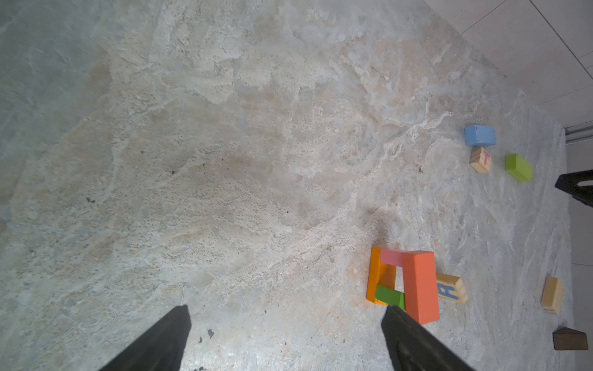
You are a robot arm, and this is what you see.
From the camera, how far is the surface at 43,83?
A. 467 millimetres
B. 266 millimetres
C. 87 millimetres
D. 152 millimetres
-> D
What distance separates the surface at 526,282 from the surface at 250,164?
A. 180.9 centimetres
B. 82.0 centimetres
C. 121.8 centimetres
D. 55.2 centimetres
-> D
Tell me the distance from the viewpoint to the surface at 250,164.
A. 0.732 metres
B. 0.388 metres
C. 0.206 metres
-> C
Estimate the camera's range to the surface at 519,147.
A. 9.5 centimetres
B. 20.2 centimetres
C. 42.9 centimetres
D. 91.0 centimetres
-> C
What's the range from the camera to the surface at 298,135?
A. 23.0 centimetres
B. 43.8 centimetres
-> A
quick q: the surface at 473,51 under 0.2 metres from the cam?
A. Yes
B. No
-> B
